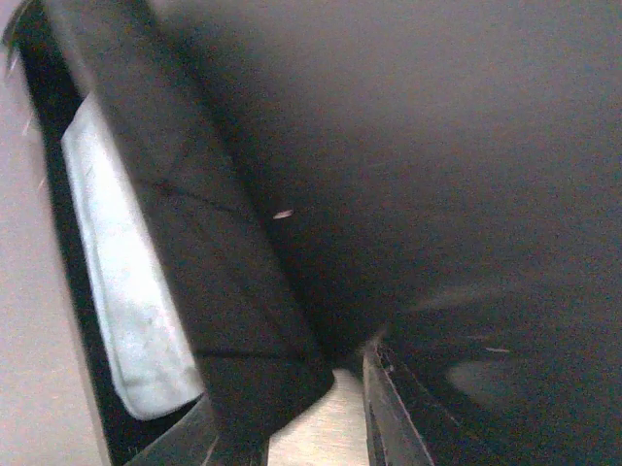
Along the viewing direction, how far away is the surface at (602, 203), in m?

0.073 meters

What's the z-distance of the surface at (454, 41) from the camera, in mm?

88 millimeters

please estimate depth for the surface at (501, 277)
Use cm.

8.2 centimeters

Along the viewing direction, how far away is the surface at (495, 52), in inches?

3.3 inches

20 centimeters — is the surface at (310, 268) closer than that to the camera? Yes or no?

yes

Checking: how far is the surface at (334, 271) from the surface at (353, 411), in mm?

37 millimeters

